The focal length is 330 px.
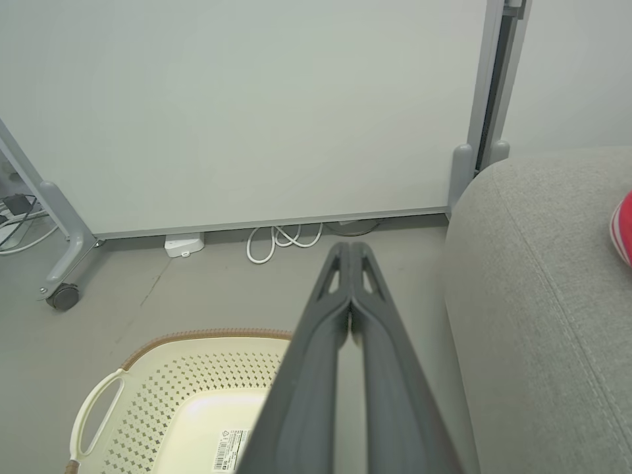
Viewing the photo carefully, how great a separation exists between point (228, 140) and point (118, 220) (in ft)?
1.250

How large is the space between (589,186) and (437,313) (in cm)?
38.9

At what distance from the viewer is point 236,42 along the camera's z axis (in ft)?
1.835

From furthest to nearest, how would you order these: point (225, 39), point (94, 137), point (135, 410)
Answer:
1. point (94, 137)
2. point (225, 39)
3. point (135, 410)

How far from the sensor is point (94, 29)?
564 mm

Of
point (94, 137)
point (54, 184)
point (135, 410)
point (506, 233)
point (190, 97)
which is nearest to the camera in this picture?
point (506, 233)

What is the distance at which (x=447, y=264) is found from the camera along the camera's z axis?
0.490m

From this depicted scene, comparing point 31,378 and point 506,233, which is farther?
point 31,378

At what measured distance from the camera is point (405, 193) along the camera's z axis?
28.94 inches

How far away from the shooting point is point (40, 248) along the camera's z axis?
39.95 inches

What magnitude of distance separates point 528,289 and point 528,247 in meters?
0.045

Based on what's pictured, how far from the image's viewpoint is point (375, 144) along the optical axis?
661 mm

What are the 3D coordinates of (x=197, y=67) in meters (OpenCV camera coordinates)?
(-0.212, -0.304, 0.593)

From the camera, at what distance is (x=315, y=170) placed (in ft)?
2.335

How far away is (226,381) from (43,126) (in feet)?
2.069

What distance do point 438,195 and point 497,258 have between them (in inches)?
17.54

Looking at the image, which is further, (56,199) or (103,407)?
(56,199)

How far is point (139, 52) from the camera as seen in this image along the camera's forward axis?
58.3cm

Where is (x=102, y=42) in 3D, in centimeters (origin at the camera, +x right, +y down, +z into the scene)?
(-36.8, -33.6, 57.6)

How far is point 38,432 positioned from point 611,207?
35.44 inches

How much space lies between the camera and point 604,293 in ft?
0.713

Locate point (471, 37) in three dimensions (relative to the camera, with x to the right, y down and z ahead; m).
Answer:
(0.265, -0.344, 0.517)

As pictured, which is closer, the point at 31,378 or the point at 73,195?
the point at 31,378
